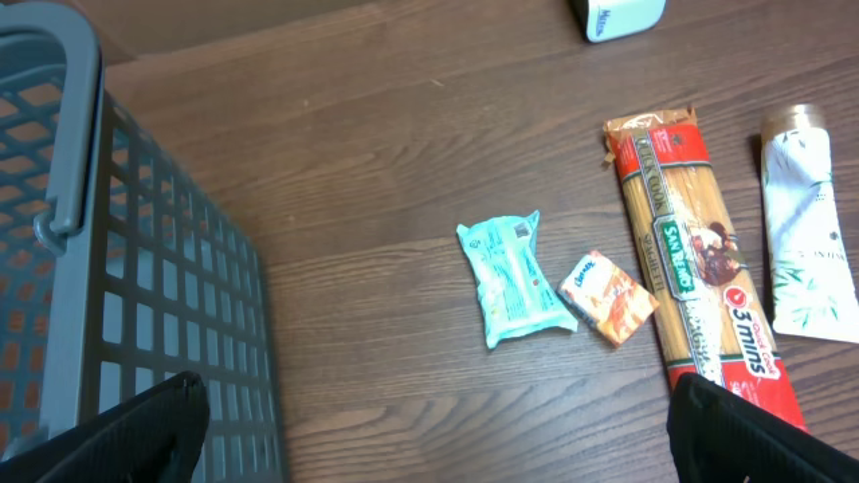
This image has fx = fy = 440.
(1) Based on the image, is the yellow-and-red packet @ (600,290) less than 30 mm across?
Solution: no
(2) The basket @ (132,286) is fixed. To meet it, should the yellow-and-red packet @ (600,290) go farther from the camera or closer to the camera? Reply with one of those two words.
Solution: closer
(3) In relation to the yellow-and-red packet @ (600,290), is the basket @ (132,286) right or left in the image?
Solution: left
